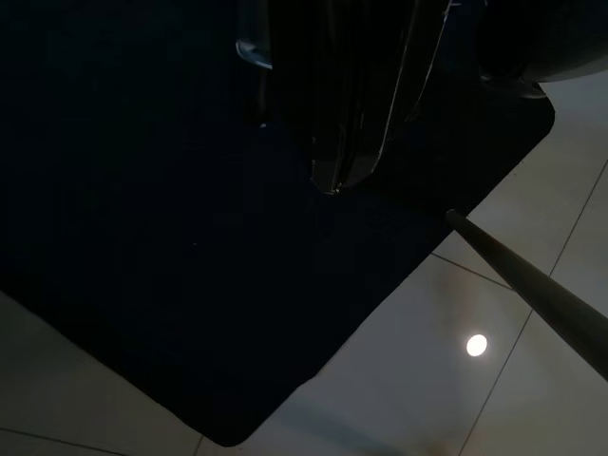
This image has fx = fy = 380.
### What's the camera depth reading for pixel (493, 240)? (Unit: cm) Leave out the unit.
60

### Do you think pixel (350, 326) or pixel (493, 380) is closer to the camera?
pixel (350, 326)

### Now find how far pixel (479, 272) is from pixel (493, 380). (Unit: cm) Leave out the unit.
29

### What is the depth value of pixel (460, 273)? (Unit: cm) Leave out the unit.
80

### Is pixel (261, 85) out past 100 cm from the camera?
no

